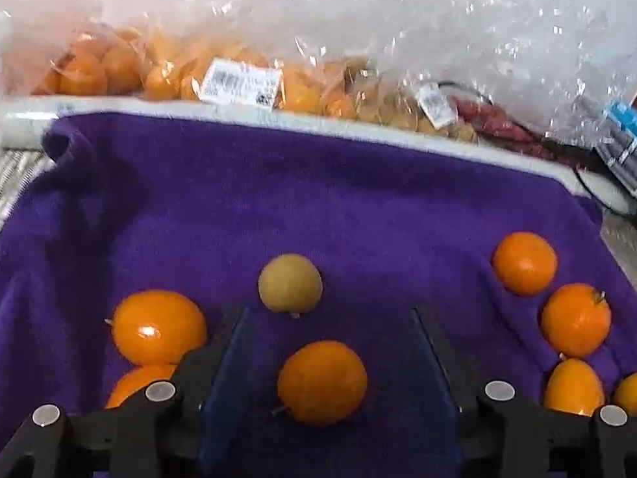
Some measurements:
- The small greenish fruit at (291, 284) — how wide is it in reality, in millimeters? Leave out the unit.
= 28
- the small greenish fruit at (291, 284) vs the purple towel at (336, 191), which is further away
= purple towel
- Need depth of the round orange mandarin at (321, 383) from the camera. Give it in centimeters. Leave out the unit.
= 12.9
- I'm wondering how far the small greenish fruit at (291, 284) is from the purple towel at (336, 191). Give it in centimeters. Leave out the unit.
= 8.9
